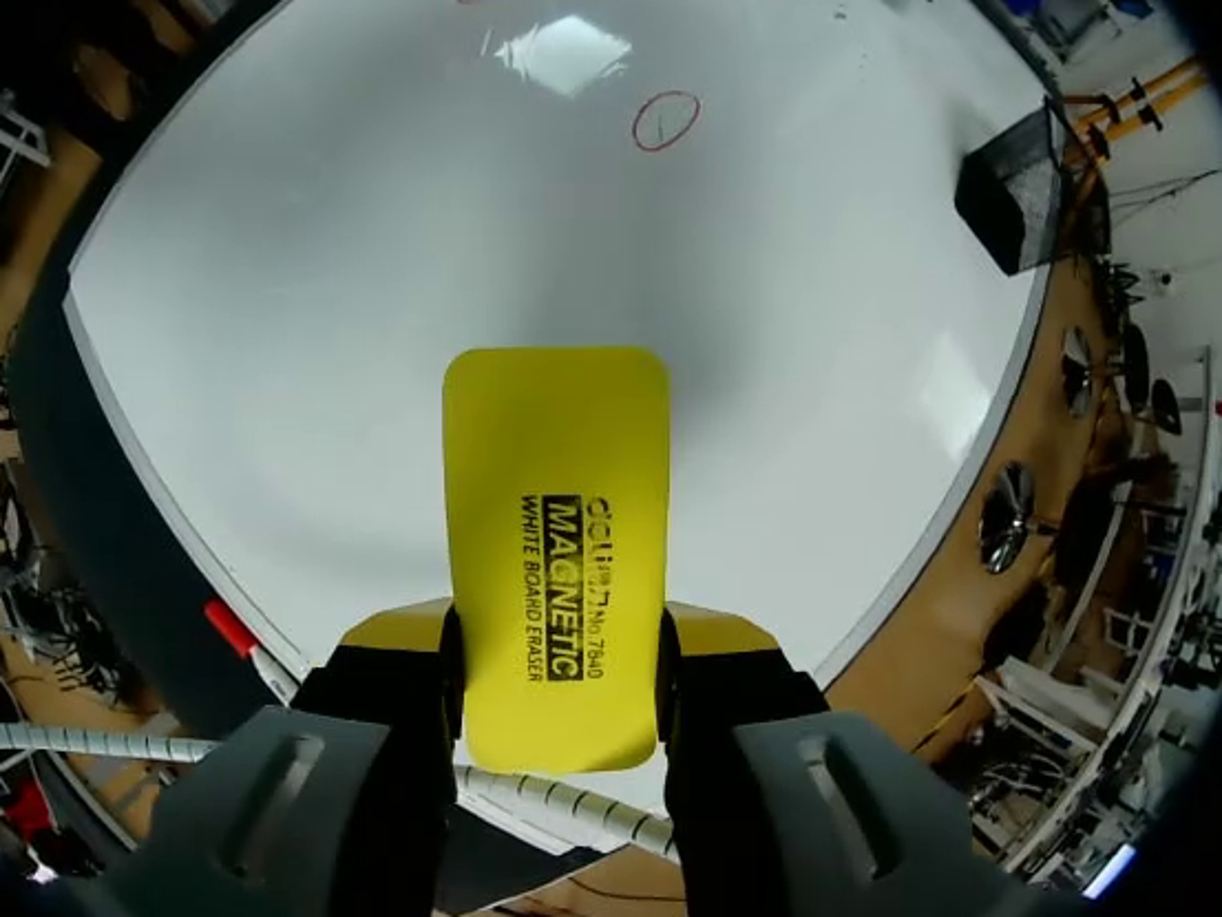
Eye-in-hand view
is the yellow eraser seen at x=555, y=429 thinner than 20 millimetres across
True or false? false
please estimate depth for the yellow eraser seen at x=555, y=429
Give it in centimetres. 9.3 centimetres
